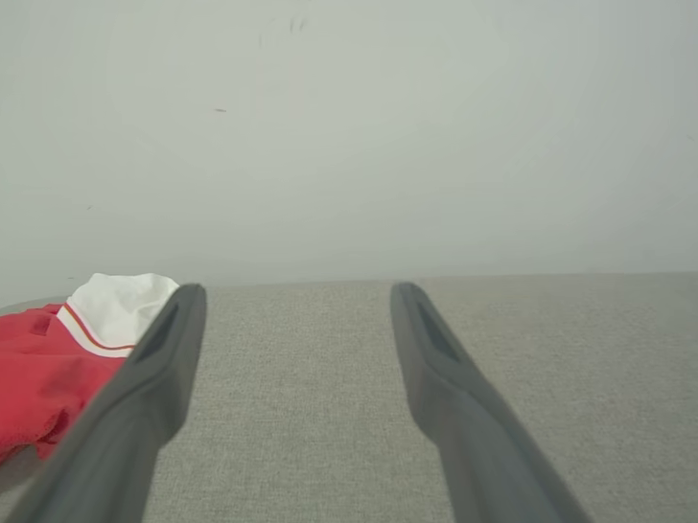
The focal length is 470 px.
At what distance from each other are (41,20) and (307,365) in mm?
547

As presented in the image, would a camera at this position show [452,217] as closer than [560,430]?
No

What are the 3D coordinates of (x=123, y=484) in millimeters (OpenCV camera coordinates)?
(-32, 32, 64)

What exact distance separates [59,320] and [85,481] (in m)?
0.360

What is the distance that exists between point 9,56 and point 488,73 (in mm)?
601

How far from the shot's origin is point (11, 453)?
26.8cm

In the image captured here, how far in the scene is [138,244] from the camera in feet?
2.177

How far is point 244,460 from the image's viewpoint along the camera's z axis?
10.42 inches

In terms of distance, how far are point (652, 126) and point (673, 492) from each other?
20.42 inches

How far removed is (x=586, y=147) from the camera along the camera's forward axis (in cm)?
62.3

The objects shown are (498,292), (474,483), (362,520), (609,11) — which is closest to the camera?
(474,483)

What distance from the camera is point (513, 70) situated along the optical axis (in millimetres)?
581

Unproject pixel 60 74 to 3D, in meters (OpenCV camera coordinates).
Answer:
(-0.368, -0.240, 0.566)

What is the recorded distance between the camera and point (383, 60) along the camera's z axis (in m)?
0.573

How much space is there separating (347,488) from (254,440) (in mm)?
65

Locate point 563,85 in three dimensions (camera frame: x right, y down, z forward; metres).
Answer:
(0.260, -0.216, 0.590)

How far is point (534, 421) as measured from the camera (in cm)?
28.7

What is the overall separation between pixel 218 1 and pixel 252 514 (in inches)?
21.50

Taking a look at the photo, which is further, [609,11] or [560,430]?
[609,11]

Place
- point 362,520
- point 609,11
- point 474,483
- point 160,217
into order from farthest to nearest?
point 160,217
point 609,11
point 362,520
point 474,483

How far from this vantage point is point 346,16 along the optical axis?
55.2cm

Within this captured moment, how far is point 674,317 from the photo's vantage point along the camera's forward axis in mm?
394

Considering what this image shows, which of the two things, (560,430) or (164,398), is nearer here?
(164,398)
